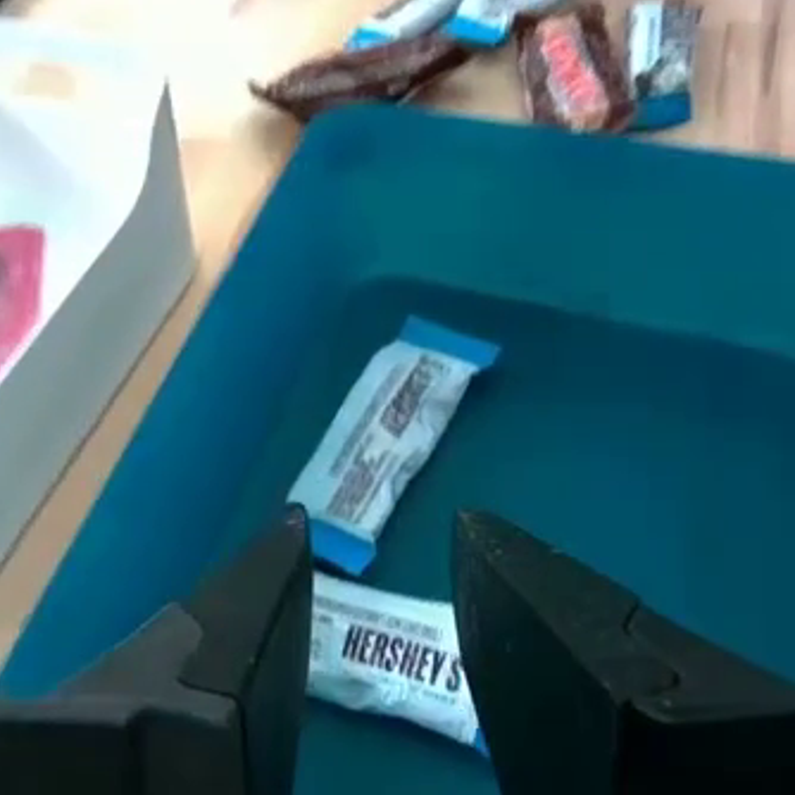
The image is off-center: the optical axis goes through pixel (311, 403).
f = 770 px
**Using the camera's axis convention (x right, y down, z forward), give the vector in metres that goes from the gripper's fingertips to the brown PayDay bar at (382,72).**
[0.020, -0.161, 0.222]

